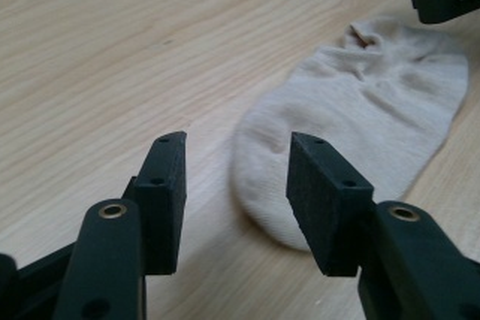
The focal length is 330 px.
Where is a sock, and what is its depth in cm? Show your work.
Location: (370, 94)
Opposite edges: (296, 68), (406, 188)
Apparent span = √((406 − 296)² + (188 − 68)²) = 163 px
Real span ≈ 8.8 cm
Depth = focal length × real span ÷ apparent span = 330 × 8.8 ÷ 163 = 17.8 cm
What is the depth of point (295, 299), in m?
0.12
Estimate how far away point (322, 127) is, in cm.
15.5
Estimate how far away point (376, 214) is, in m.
0.07
